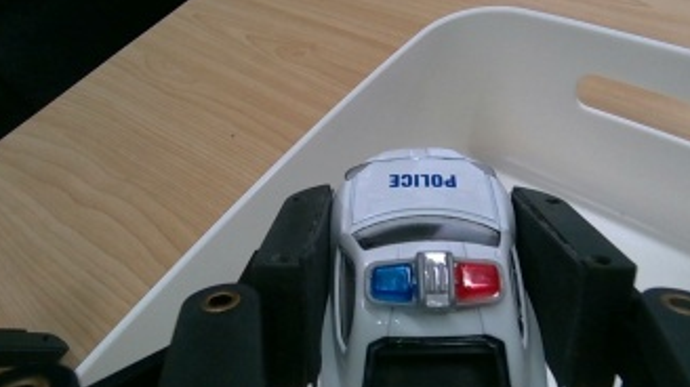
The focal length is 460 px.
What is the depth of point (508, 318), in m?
0.080
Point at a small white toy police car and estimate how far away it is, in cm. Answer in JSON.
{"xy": [434, 373], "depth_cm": 7.7}
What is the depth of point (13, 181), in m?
0.331
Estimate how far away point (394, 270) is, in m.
0.081
